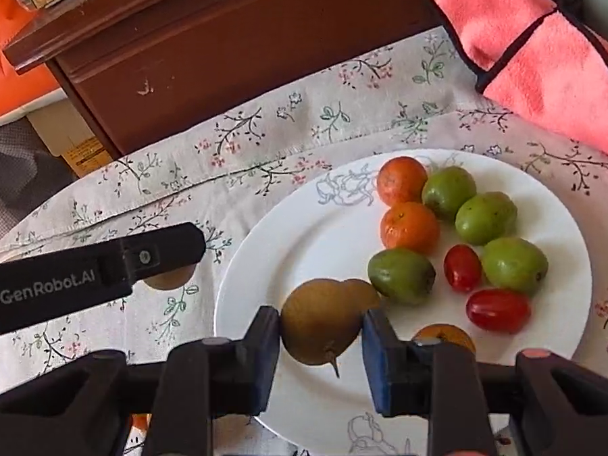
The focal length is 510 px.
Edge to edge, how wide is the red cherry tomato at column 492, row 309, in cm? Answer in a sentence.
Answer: Measured across, the red cherry tomato at column 492, row 309 comes to 2.0 cm.
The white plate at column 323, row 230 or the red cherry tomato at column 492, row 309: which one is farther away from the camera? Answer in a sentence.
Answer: In this photo, of the white plate at column 323, row 230 and the red cherry tomato at column 492, row 309, the more distant one is the white plate.
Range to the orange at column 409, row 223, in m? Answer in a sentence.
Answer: The orange at column 409, row 223 has a depth from the camera of 0.267 m.
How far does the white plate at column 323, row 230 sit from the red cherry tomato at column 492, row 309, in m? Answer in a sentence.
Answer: The red cherry tomato at column 492, row 309 and the white plate at column 323, row 230 are 0.128 m apart.
